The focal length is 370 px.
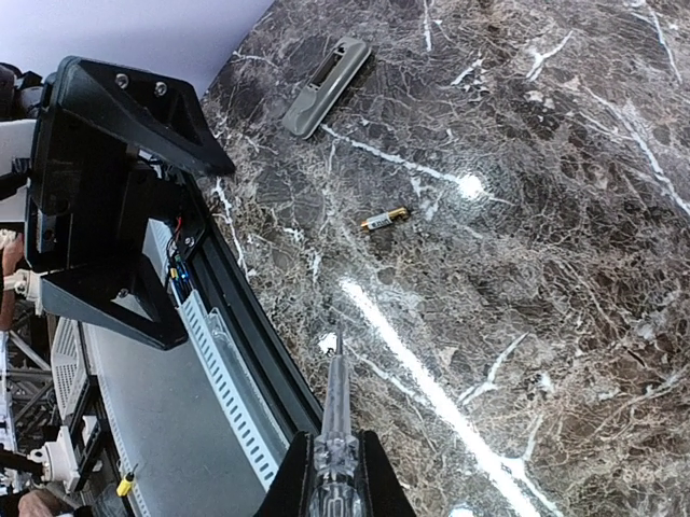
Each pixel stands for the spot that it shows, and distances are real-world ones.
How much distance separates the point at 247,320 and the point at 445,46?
361 millimetres

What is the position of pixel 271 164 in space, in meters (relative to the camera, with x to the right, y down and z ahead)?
(-0.076, -0.114, 0.430)

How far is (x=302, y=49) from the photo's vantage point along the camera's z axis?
0.45m

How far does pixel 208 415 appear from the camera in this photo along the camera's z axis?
0.42 metres

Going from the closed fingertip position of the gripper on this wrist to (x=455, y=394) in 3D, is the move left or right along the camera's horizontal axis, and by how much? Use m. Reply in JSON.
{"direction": "right", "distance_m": 0.091}

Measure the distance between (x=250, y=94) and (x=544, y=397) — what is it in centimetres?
51.2

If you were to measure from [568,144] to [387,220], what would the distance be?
0.540 feet

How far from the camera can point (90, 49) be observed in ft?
1.45

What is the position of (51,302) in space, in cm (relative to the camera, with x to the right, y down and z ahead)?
(-13.5, 2.0, 13.9)

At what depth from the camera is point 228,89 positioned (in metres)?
0.54

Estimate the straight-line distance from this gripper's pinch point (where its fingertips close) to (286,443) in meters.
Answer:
0.28

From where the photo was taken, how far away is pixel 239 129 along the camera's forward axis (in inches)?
19.21

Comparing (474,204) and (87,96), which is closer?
(87,96)

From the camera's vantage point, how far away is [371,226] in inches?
12.70

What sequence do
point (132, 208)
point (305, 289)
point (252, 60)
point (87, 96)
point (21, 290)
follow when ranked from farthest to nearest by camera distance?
point (21, 290), point (252, 60), point (305, 289), point (132, 208), point (87, 96)

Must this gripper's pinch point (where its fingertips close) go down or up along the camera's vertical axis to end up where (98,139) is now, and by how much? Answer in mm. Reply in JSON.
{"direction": "up", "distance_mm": 106}

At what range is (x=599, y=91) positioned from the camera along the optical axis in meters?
0.22

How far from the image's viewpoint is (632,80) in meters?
0.20

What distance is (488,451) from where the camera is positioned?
233mm

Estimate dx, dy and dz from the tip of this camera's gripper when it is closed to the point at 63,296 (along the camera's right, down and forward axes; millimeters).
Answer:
(-125, -35, 44)

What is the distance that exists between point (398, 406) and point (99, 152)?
0.27 metres

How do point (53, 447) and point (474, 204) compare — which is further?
point (53, 447)

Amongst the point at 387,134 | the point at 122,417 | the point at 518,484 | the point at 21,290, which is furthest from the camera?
the point at 21,290

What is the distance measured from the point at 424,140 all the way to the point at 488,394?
0.22 m

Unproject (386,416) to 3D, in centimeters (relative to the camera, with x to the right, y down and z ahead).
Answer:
(4.3, 13.0, 28.8)

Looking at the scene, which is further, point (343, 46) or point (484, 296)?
point (343, 46)

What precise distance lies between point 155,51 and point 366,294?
53.7 centimetres
